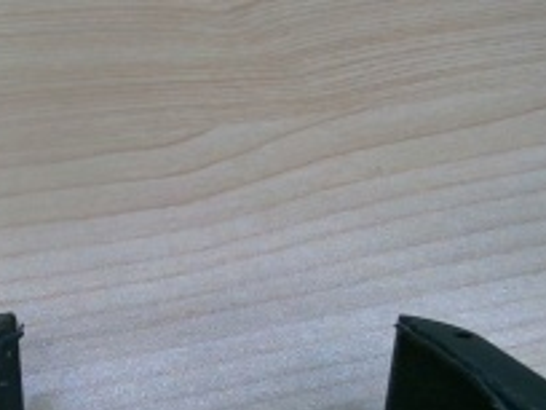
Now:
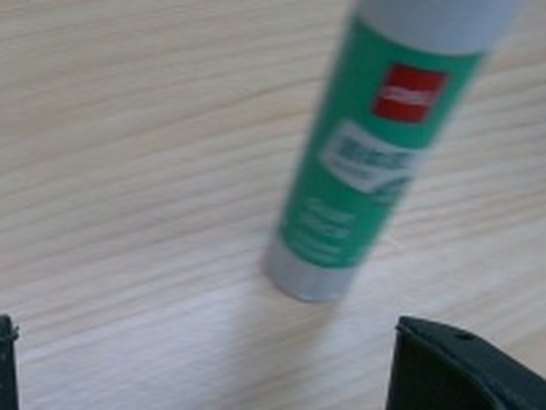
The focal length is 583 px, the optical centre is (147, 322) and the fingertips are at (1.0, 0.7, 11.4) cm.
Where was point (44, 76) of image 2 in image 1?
[352, 42]
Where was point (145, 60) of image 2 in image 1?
[476, 29]
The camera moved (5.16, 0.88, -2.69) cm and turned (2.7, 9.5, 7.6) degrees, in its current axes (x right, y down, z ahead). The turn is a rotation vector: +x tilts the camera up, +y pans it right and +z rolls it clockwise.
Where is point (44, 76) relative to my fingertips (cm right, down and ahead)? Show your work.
Same point in image 1: (352, 42)
Lens distortion: small
Corrected for the turn = (352, 42) rotated by (-2.7, -9.5, -7.6) degrees = (211, 68)
Shift in x = 211 - 44 = 167 px
Pixels from centre = 211 - 147 = 64 px
Depth = (focal length * move right - pixels from centre * move ahead) / shift = (583 * 5.16 - 64 * (-2.69)) / 167 = (3008.28 - (-172.16)) / 167 = 3180.44 / 167 = 19.0 cm
Right of the camera = (x - centre x) * depth / focal length = (44 - 147) * 19.0 / 583 = -3.4 cm
Down from the camera = (y - centre y) * depth / focal length = (76 - 322) * 19.0 / 583 = -8.0 cm
From the fingertips = (right, down, depth) - fingertips = (-3.4, -8.0, 19.0) - (1.0, 0.7, 11.4) = (-4.4, -8.7, 7.6) cm
Would the fingertips close on that exact spot? no
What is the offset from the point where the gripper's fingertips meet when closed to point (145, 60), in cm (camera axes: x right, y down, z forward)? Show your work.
Same point in image 1: (476, 29)
Lens distortion: small
Corrected for the turn = (476, 29) rotated by (-2.7, -9.5, -7.6) degrees = (318, 50)
Shift in x = 318 - 145 = 173 px
Pixels from centre = 318 - 147 = 171 px
Depth = (focal length * move right - pixels from centre * move ahead) / shift = (583 * 5.16 - 171 * (-2.69)) / 173 = (3008.28 - (-459.99)) / 173 = 3468.27 / 173 = 20.0 cm
Right of the camera = (x - centre x) * depth / focal length = (145 - 147) * 20.0 / 583 = -0.1 cm
Down from the camera = (y - centre y) * depth / focal length = (60 - 322) * 20.0 / 583 = -9.0 cm
From the fingertips = (right, down, depth) - fingertips = (-0.1, -9.0, 20.0) - (1.0, 0.7, 11.4) = (-1.1, -9.7, 8.6) cm
Would the fingertips close on that exact spot? no
